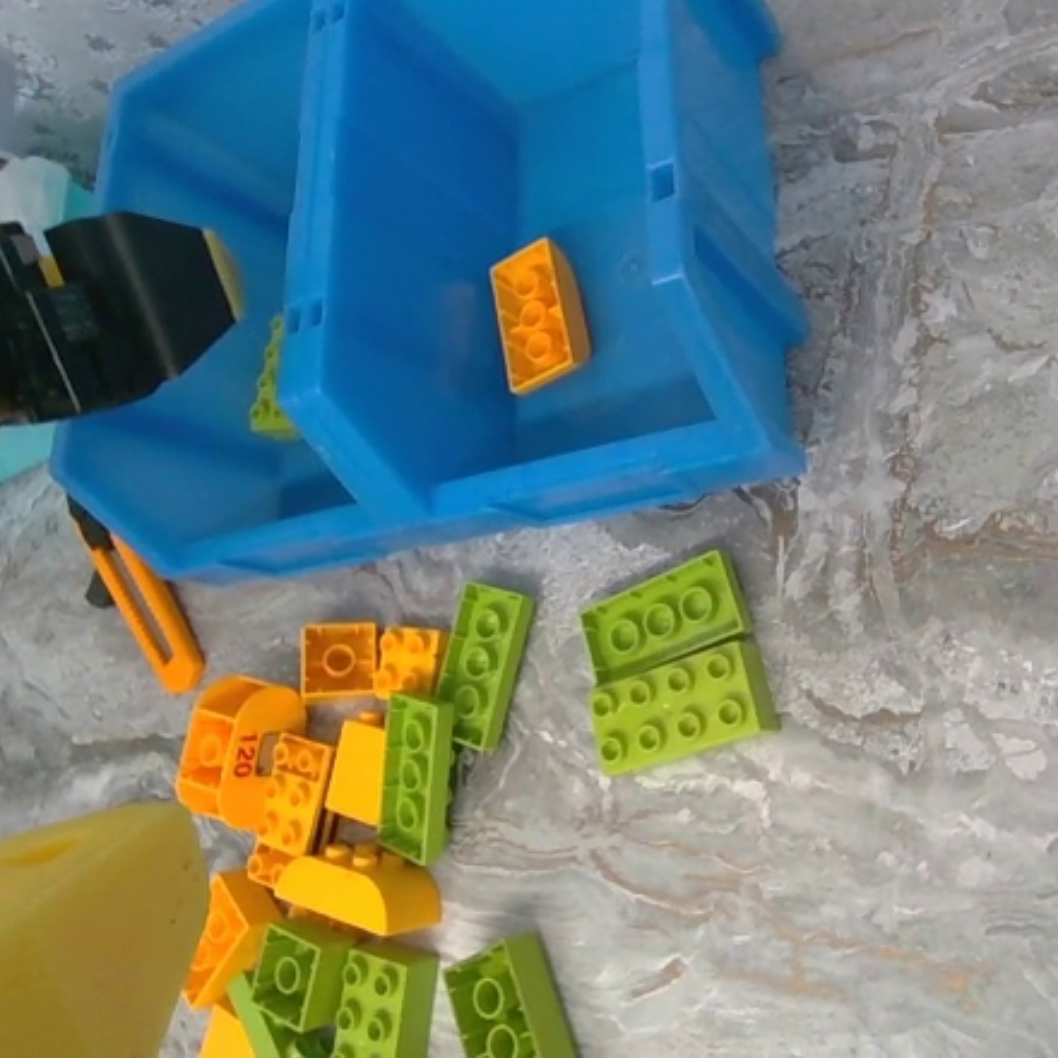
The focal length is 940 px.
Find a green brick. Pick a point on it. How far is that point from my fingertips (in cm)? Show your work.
Where the fingertips would meet: at (663, 837), depth ≈ 9.3 cm
Green brick: at (700, 703), depth ≈ 32.6 cm
Forward = object depth − fingertip depth = 32.6 − 9.3 = 23.3 cm
Right of the fingertips ≈ 1.6 cm
Down from the fingertips ≈ 4.2 cm
Straight-line distance = √(forward² + right² + down²) = √(23.3² + 1.6² + 4.2²) = 23.7 cm
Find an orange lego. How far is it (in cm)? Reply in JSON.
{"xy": [544, 337], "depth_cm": 39.6}
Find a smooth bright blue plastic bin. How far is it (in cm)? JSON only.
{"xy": [486, 78], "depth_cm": 44.3}
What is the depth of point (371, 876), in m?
0.364
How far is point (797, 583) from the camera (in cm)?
33.9
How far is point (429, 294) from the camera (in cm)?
38.0
